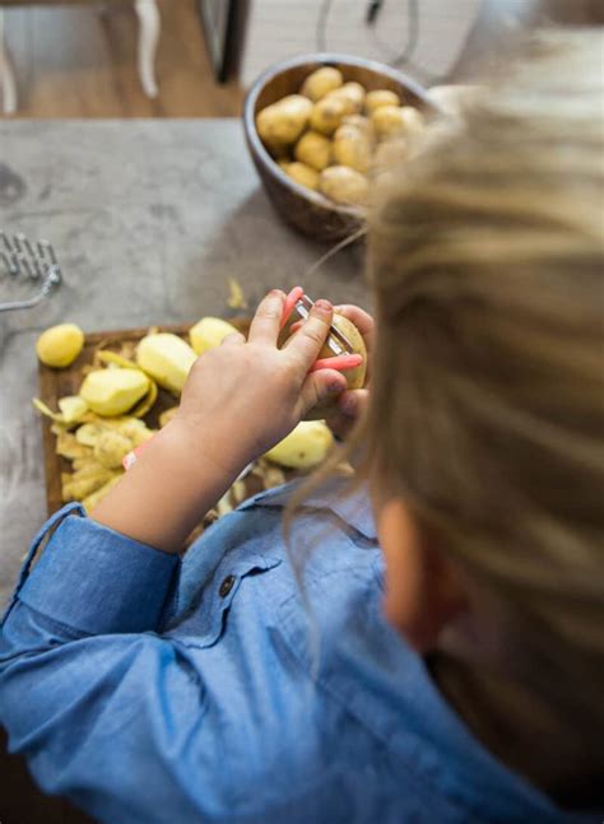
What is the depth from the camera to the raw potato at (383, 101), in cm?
82.9
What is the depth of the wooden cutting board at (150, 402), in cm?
65.3
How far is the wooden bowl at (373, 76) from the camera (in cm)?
79.3
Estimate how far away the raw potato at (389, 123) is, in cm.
78.8
